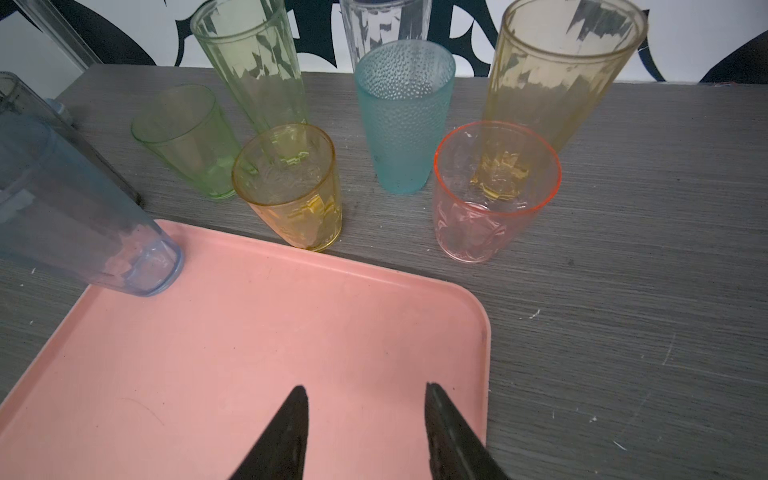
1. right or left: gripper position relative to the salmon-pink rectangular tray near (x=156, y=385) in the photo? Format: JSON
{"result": "right"}
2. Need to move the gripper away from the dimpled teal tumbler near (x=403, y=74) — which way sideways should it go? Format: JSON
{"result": "left"}
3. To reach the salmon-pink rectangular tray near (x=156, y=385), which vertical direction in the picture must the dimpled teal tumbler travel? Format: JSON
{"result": "down"}
